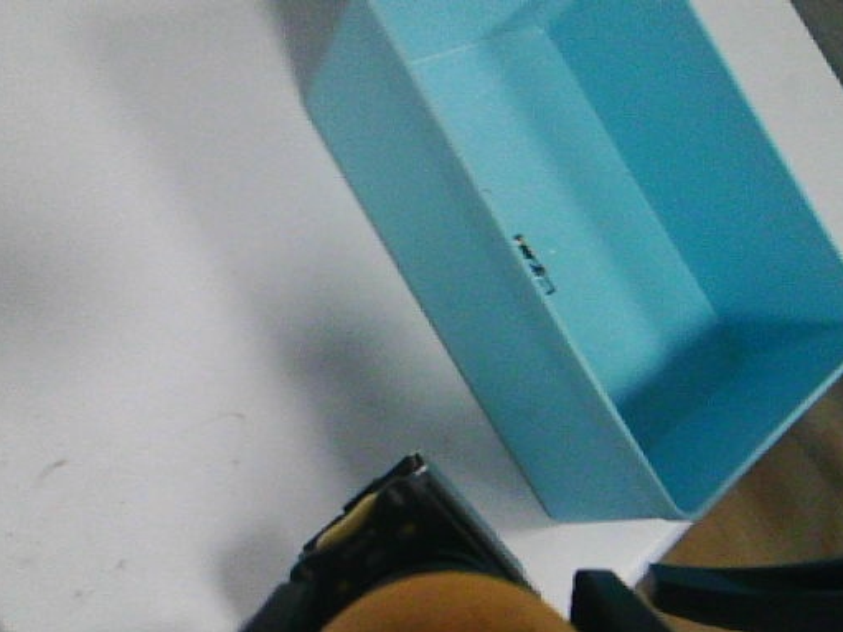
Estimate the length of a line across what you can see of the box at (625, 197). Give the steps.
True span ≈ 24.5 cm
Endpoints: (429, 316), (756, 119)
Span in the image = √((756 - 429)² + (316 - 119)²) = 382 px
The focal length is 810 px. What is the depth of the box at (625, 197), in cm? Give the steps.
Distance = focal length × true span / span in the image = 810 × 24.5 / 382 = 52.0 cm
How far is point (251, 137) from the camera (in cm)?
43.7
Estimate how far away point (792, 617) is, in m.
0.209
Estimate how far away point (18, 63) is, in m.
0.385
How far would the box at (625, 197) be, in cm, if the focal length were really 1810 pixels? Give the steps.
Distance = focal length × true span / span in the image = 1810 × 24.5 / 382 = 116.1 cm
